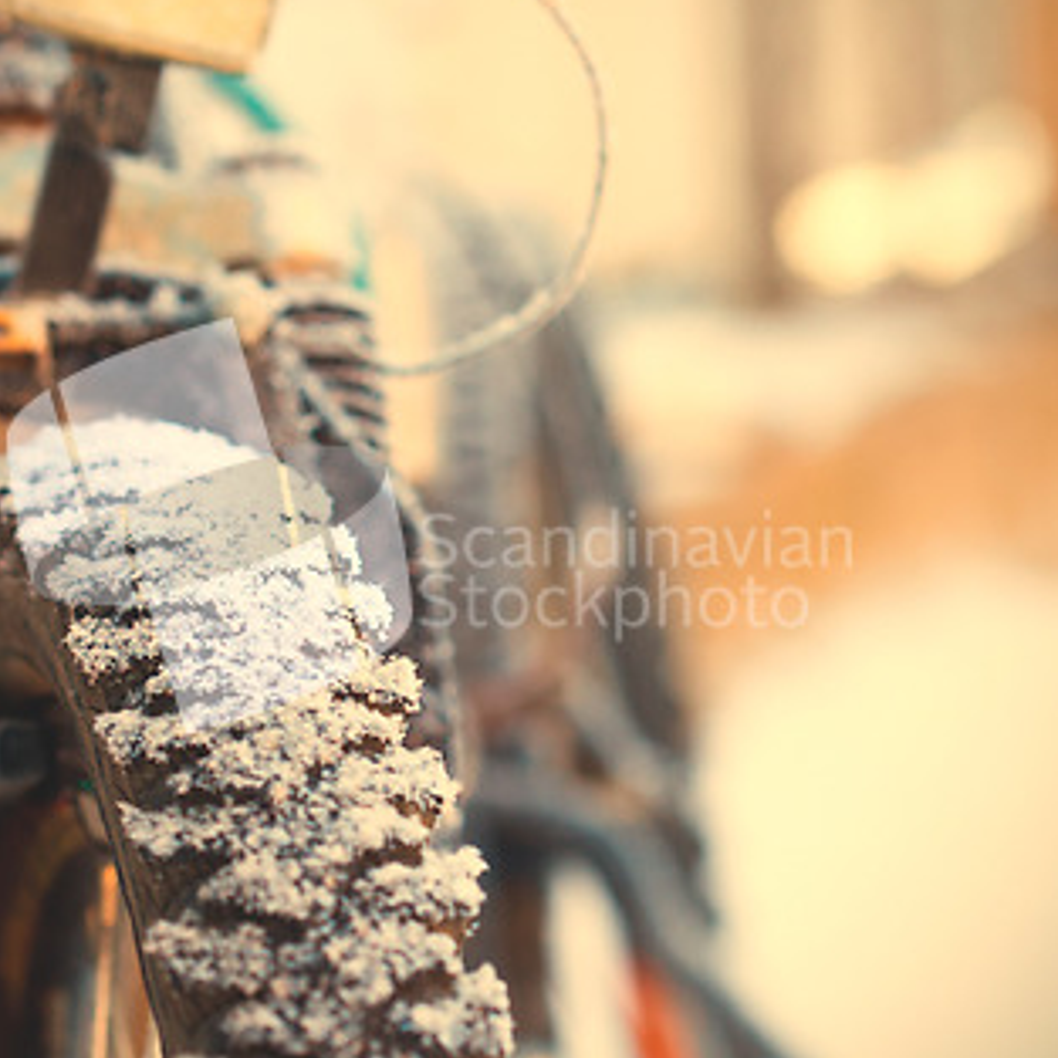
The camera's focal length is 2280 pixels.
Q: Would the spot at pixel (261, 197) be farther from the viewpoint than the spot at pixel (370, 789)? Reply YES or NO.
A: YES.
Q: Would the curved wire at pixel (576, 255) be farther from the viewpoint than the spot at pixel (278, 1005)? Reply YES or NO.
A: YES.
Q: Please report the distance between the lens and the spot at pixel (113, 623). Round it. Write numbers in words.
A: Thirty-seven centimetres.
Q: Estimate how far the spot at pixel (370, 789) lies from the curved wire at pixel (576, 255) in the physical scene. Round it. Write numbers in words.
A: Fifteen centimetres.
Q: What's the straight distance from the spot at pixel (113, 623) over to the spot at pixel (278, 1005)? Round it. Write numbers in words.
A: Seven centimetres.
